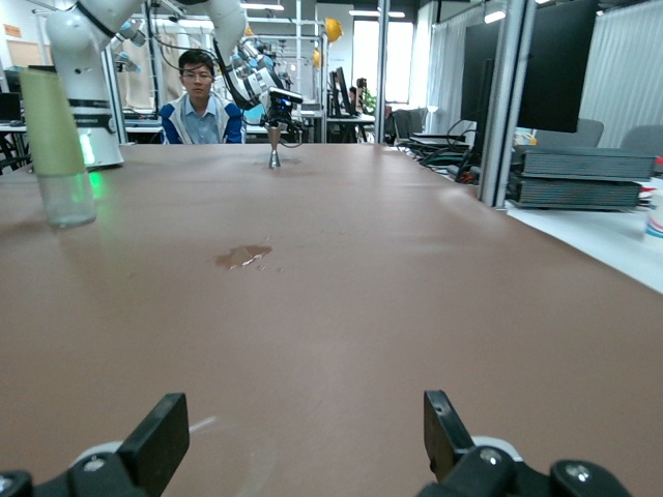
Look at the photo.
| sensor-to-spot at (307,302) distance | 43 cm |
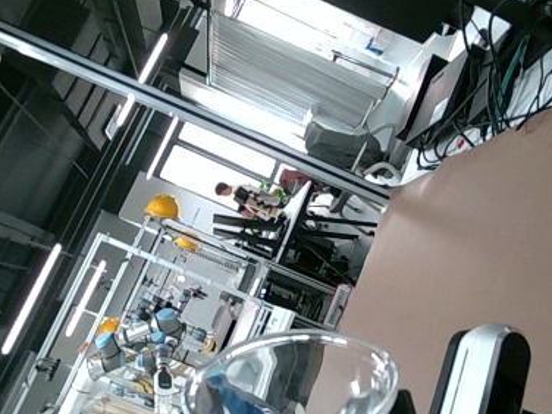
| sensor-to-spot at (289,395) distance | 17 cm |
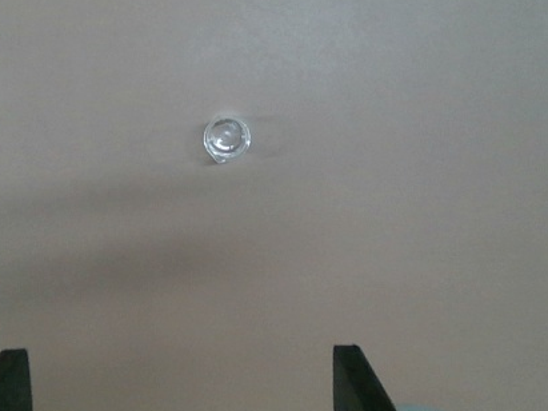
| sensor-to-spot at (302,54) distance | 60 cm |
